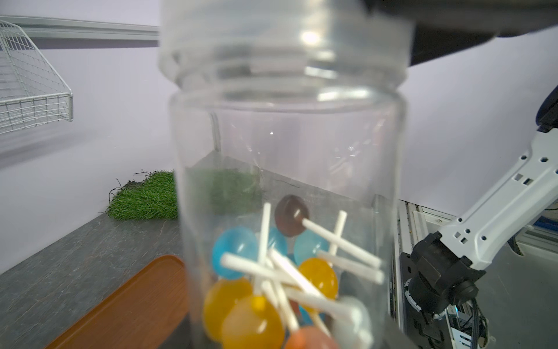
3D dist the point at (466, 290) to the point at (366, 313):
34.7 cm
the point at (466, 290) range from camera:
28.5 cm
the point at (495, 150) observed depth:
51.1 cm
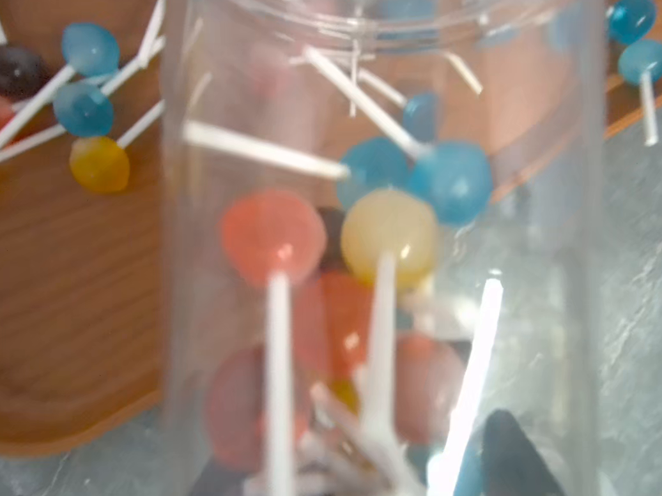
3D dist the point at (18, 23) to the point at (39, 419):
10.8 cm
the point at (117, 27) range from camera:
12.7 cm
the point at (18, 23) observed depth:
12.6 cm
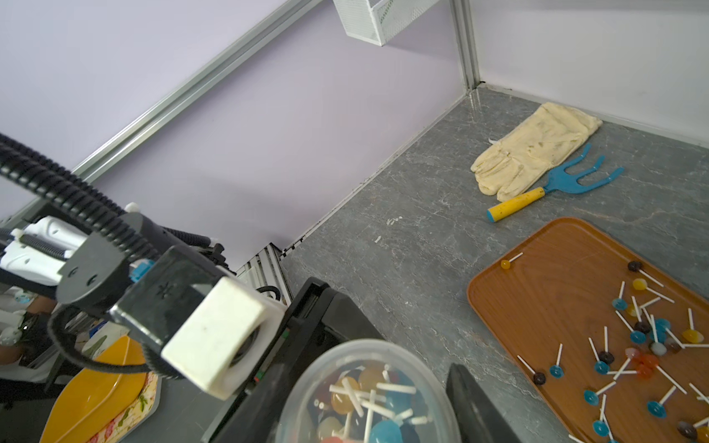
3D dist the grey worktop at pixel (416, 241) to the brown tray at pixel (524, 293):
21.3 cm
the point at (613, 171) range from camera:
46.5 cm
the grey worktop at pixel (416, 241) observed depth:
57.7 cm
